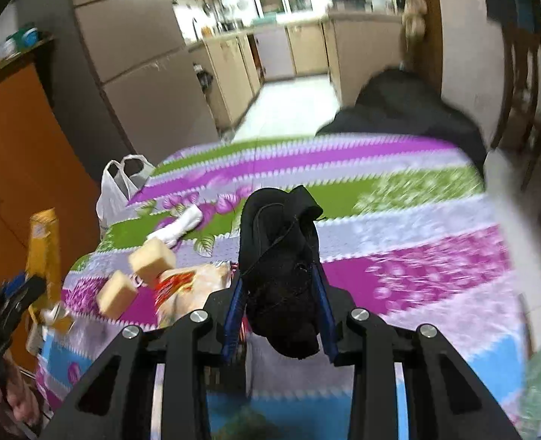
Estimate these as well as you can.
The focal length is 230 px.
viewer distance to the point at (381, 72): 1.036m
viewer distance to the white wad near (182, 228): 0.273m
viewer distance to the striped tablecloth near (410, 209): 0.225m
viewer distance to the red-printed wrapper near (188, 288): 0.174m
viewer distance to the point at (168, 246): 0.268m
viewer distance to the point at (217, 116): 1.523m
